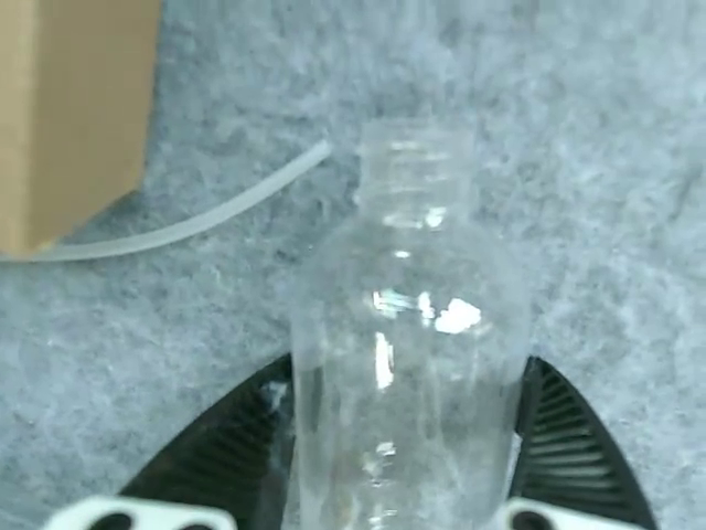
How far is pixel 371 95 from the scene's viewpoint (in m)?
0.09

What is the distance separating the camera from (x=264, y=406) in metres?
0.10

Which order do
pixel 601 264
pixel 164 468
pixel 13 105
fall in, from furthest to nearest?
pixel 601 264 → pixel 164 468 → pixel 13 105

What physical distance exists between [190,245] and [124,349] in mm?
31

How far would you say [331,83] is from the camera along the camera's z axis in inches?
3.66

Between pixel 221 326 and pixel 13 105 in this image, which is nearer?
pixel 13 105

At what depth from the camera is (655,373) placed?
0.377 feet

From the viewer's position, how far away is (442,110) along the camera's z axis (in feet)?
0.31

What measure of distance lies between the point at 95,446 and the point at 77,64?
0.10 meters

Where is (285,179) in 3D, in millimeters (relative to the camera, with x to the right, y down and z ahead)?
(-16, -17, 99)

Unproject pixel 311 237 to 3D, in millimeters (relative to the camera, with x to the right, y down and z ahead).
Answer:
(-11, -6, 104)

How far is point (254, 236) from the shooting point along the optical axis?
0.341ft

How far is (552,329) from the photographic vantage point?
0.11 m

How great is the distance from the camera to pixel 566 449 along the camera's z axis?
0.09 meters

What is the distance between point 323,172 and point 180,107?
29 mm

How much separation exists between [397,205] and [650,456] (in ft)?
0.30

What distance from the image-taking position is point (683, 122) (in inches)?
3.74

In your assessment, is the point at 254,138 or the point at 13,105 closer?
the point at 13,105

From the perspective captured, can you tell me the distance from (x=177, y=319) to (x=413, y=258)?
0.180 ft

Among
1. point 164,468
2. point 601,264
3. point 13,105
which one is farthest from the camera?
point 601,264

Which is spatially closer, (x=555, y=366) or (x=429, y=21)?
(x=429, y=21)

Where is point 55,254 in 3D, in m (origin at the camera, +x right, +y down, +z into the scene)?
(-0.065, -0.002, 0.105)

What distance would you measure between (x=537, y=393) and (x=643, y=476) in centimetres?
5.2
